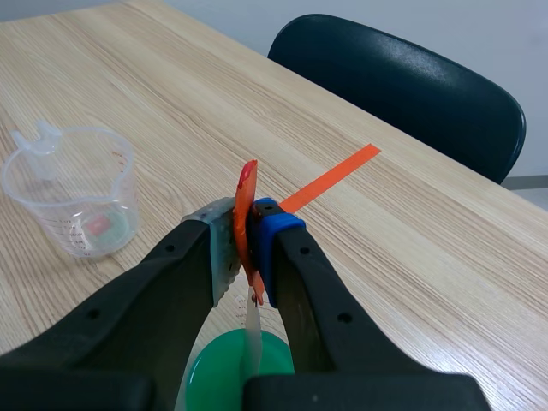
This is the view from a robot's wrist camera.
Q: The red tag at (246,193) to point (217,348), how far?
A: 15.4 centimeters
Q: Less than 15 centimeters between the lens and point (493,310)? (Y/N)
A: N
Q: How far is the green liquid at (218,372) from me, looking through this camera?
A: 21.7 centimeters
